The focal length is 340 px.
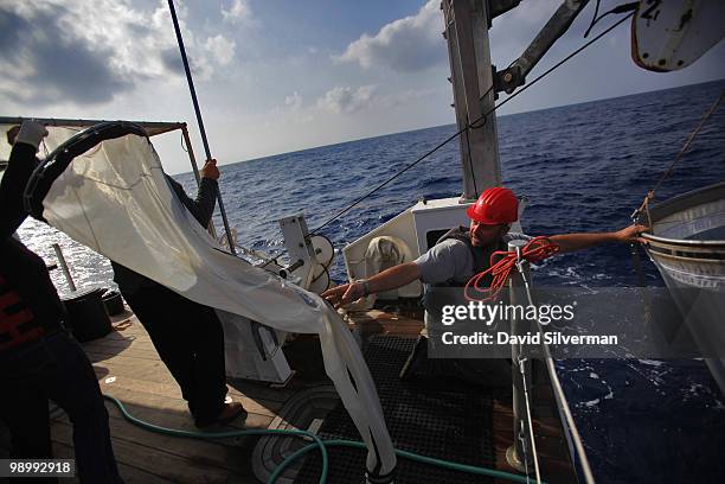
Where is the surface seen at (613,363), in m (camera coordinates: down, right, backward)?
(1.92, 3.96, -5.38)

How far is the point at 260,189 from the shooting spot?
37.2 metres

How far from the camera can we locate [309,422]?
3.13m

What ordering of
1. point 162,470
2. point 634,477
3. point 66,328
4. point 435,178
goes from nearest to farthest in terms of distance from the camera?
point 66,328 → point 162,470 → point 634,477 → point 435,178

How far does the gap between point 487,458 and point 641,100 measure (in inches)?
3724

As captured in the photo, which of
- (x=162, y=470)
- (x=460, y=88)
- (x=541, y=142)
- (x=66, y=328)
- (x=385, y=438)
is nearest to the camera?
(x=385, y=438)

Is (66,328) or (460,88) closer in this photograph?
(66,328)

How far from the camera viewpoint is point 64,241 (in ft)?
82.5

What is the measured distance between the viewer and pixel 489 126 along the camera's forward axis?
4590mm

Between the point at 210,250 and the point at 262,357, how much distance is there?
1.91 metres

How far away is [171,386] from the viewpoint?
13.1 feet

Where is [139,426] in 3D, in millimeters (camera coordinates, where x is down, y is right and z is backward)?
(1833, -2223, -3385)

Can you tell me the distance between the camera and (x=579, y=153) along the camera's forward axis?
23156mm

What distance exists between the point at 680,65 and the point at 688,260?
5.67ft

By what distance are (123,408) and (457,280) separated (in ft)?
12.2

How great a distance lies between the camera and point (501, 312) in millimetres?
2924

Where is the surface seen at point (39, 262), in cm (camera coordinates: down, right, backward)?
(13, -202, -212)

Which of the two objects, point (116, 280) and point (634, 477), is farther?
point (634, 477)

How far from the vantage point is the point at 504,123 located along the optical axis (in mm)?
76375

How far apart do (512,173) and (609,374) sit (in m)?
17.5

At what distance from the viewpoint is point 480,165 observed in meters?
4.76

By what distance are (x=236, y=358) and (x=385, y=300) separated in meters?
2.43

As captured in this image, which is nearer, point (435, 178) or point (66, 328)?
point (66, 328)
